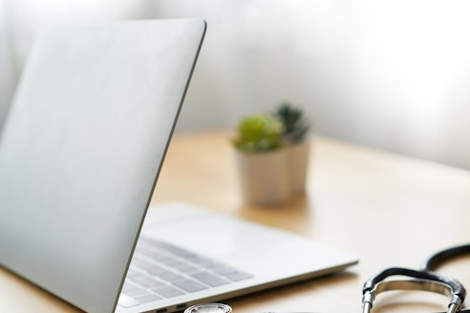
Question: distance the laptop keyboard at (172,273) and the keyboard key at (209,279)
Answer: Best guess: 3.4 centimetres.

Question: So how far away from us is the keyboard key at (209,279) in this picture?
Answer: 99.1 centimetres or so.

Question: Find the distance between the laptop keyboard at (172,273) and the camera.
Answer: I'd estimate 100.4 centimetres.

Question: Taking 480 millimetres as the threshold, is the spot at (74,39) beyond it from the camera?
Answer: Yes.

